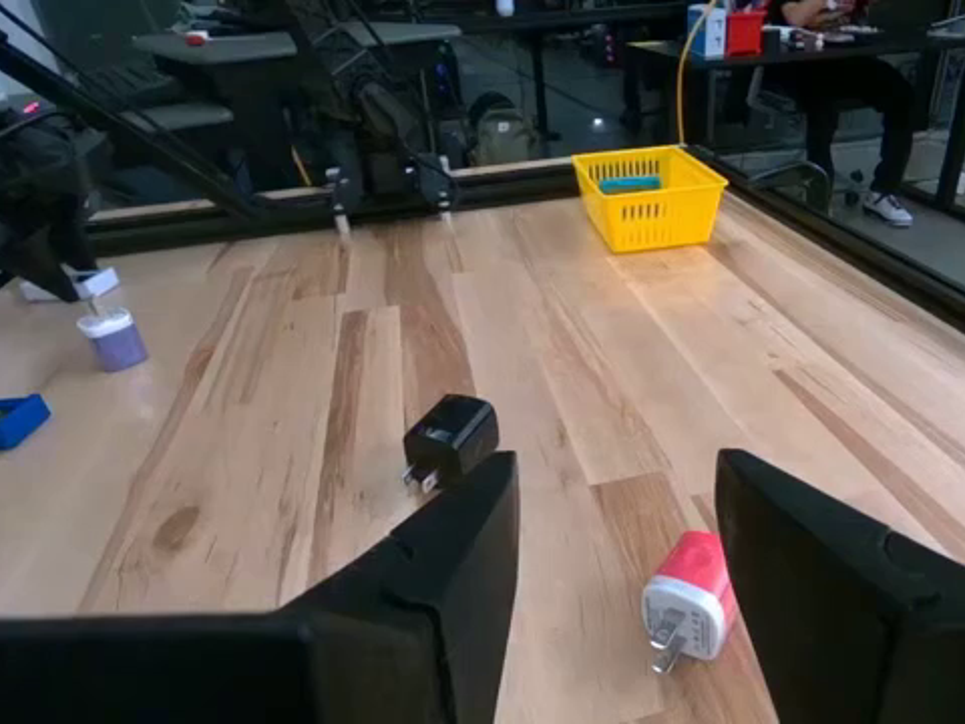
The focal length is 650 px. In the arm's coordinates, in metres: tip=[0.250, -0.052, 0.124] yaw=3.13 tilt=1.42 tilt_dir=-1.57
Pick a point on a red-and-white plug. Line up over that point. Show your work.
Red-and-white plug: at (690, 606)
Where the gripper would land: below the image
Error right in the image ≈ 0.023 m
Error up in the image ≈ 0.066 m
Image right, in the arm's axes = (cos(yaw), sin(yaw)) = (cos(3.13), sin(3.13)) = (-1.000, 0.012)
Image up, in the arm's axes = (-sin(yaw), cos(yaw)) = (-0.012, -1.000)
Move = error right × image right + error up × image up = 0.023 × (-1.000, 0.012) + 0.066 × (-0.012, -1.000) = (-0.024, -0.066) m
Goal = tip + move = (0.250, -0.052) + (-0.024, -0.066) = (0.226, -0.118) m
Length of the move = √((-0.024)² + (-0.066)²) = 0.070 m
Lined up before the move (within 0.02 m)? 0.070 ≥ 0.02, so no
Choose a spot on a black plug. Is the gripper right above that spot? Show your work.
Black plug: at (449, 441)
Where the gripper would land: below the image
Error right in the image ≈ -0.074 m
Error up in the image ≈ 0.165 m
Image right, in the arm's axes = (cos(yaw), sin(yaw)) = (cos(3.13), sin(3.13)) = (-1.000, 0.012)
Image up, in the arm's axes = (-sin(yaw), cos(yaw)) = (-0.012, -1.000)
Move = error right × image right + error up × image up = -0.074 × (-1.000, 0.012) + 0.165 × (-0.012, -1.000) = (0.072, -0.166) m
Goal = tip + move = (0.250, -0.052) + (0.072, -0.166) = (0.322, -0.218) m
Length of the move = √(0.072² + (-0.166)²) = 0.181 m
Lined up (within 0.02 m)? 0.181 ≥ 0.02, so no
